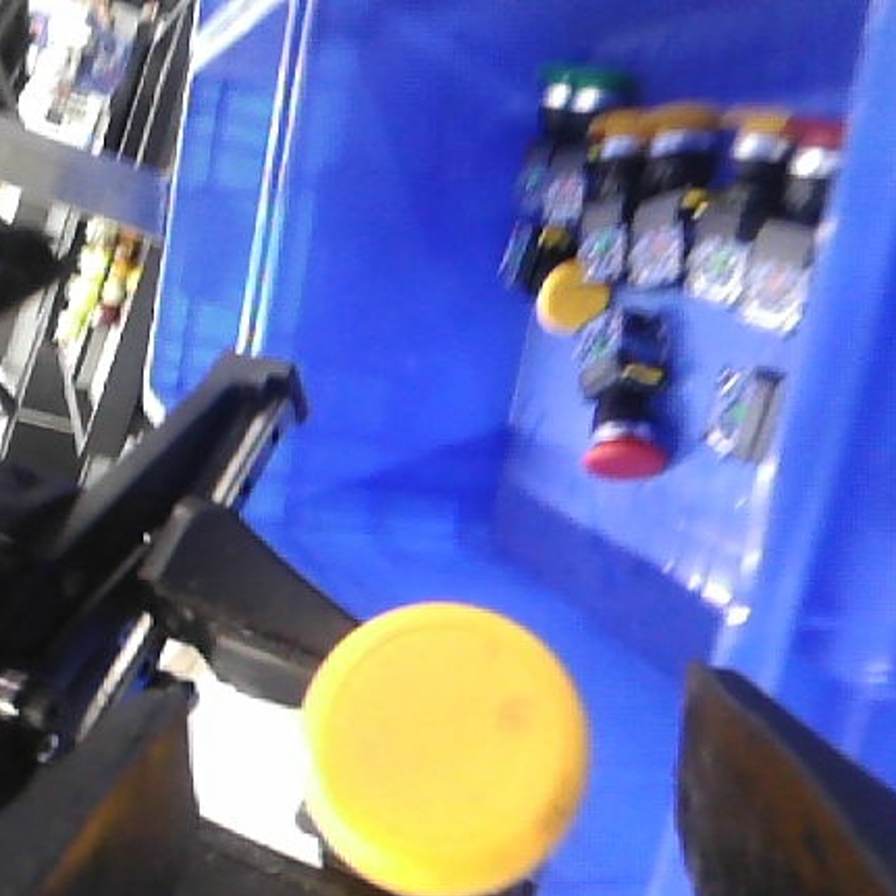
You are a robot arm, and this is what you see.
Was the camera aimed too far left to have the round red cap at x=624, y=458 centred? yes
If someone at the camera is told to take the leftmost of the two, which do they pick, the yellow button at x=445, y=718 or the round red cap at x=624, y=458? the yellow button
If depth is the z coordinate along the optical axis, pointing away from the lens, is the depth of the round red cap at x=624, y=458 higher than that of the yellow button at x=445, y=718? yes
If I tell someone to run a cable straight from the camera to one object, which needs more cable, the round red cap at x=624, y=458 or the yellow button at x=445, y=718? the round red cap
